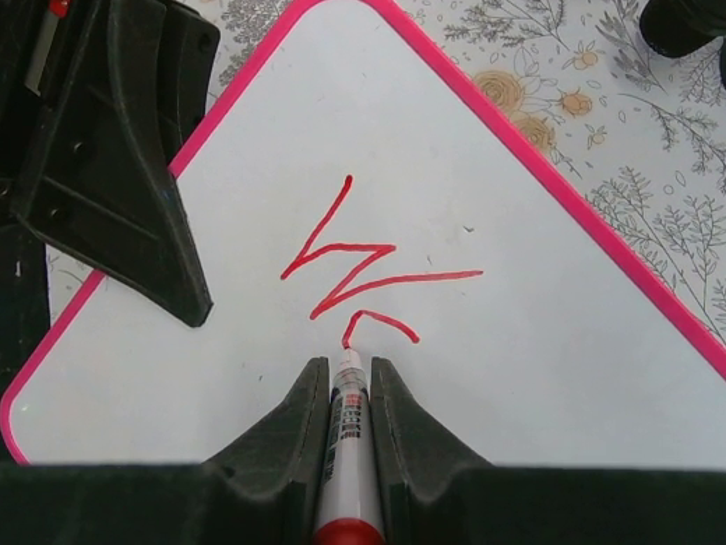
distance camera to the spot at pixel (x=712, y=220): 33.9 cm
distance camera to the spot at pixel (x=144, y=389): 23.1 cm
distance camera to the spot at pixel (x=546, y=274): 16.7 cm
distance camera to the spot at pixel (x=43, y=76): 19.4 cm
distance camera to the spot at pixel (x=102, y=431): 24.2 cm
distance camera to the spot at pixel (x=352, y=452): 9.6 cm
